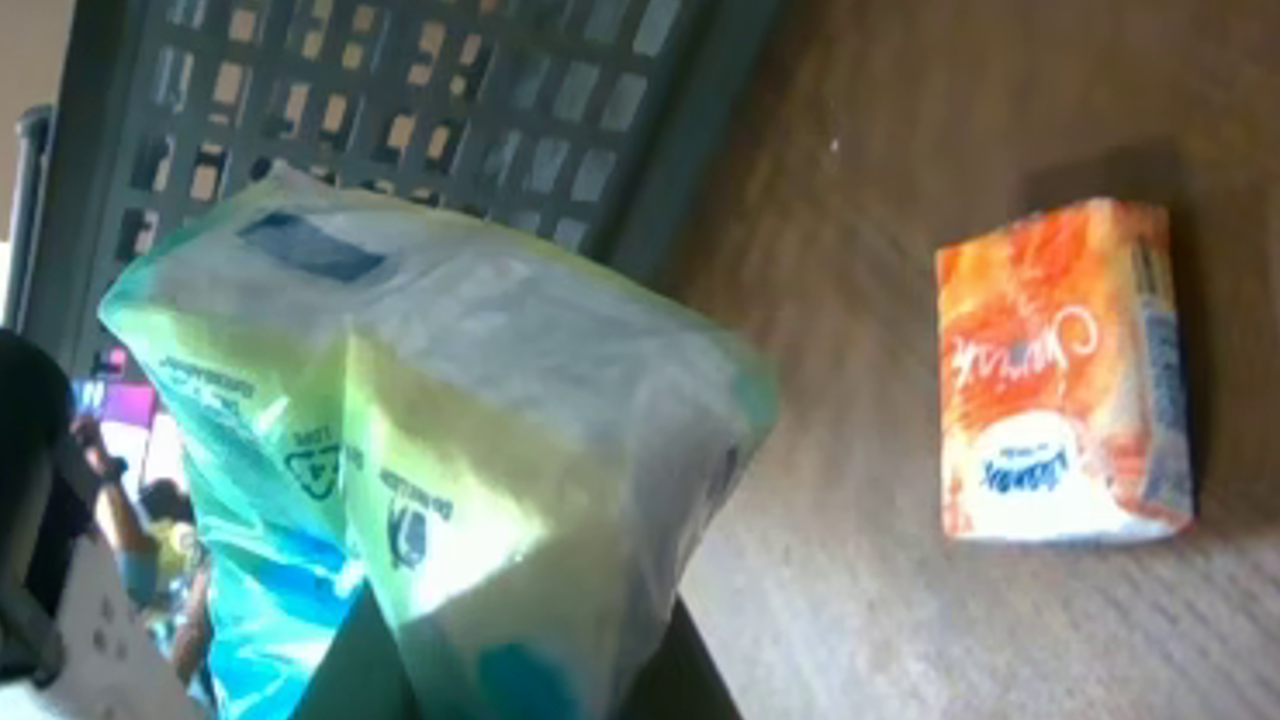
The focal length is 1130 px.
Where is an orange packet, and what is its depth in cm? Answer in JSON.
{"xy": [1067, 458], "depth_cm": 24.4}
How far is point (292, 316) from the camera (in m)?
0.093
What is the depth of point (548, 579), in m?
0.069
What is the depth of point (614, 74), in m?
0.476
